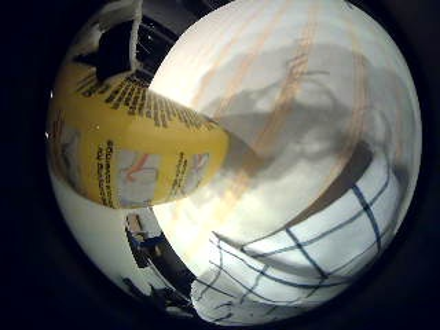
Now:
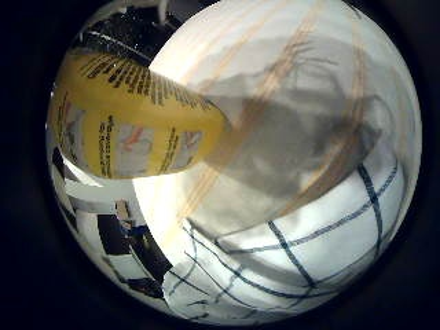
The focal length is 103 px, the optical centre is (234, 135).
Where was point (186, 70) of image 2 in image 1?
[189, 88]
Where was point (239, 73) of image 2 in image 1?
[243, 91]
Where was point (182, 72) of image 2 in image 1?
[185, 90]
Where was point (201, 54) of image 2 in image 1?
[202, 70]
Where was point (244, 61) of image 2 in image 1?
[246, 78]
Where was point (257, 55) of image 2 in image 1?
[258, 71]
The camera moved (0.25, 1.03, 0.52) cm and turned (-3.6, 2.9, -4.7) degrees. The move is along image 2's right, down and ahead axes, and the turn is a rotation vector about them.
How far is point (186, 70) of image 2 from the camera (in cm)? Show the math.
Match in image 1: (189, 88)
Lens distortion: too large to triangulate
Depth by eye ≈ 14.4 cm
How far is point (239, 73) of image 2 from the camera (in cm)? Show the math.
Match in image 1: (243, 91)
Lens distortion: too large to triangulate
Depth by eye ≈ 8.8 cm
